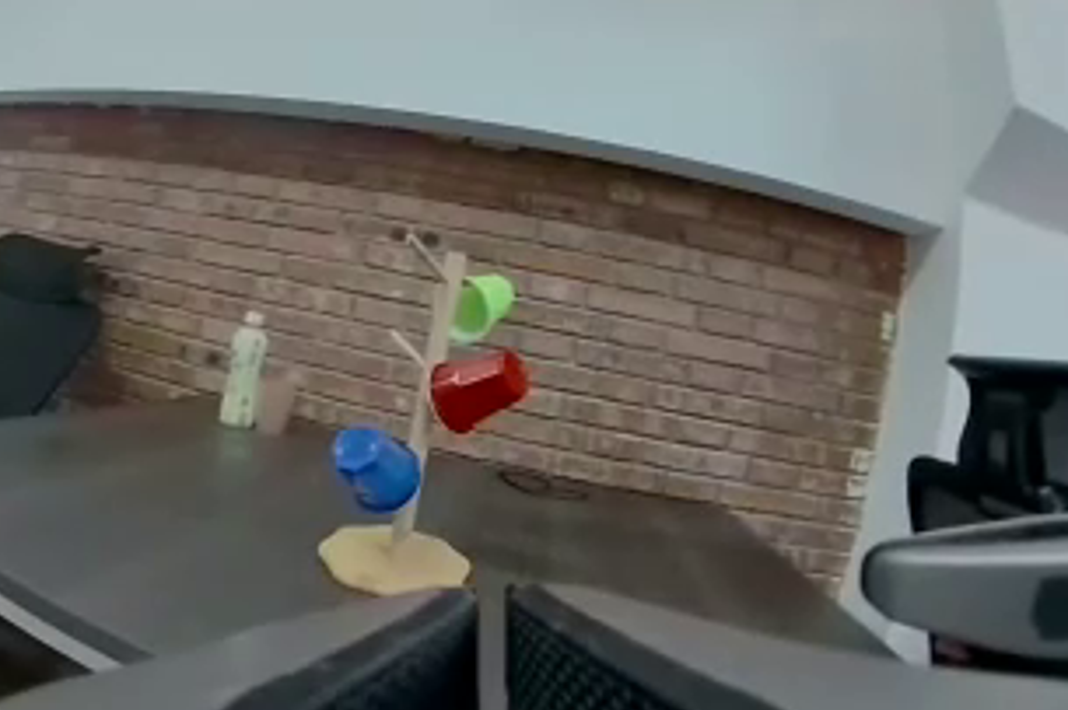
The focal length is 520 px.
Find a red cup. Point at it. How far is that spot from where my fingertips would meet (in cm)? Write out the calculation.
Where the fingertips would meet: pixel (521, 561), depth ≈ 11.0 cm
Red cup: pixel (470, 389), depth ≈ 48.7 cm
Ahead = object depth - fingertip depth = 48.7 - 11.0 = 37.7 cm
Right of the fingertips ≈ -2.2 cm
Down from the fingertips ≈ 1.3 cm
Distance = √(ahead² + right² + down²) = √(37.7² + (-2.2)² + 1.3²) = 37.8 cm
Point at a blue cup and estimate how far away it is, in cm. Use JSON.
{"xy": [379, 463], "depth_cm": 45.7}
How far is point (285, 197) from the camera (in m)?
1.169
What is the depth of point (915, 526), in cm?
64.8
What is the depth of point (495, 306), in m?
0.567
